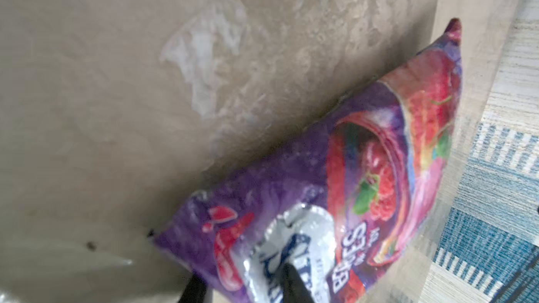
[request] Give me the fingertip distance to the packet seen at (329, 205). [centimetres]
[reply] 4.2
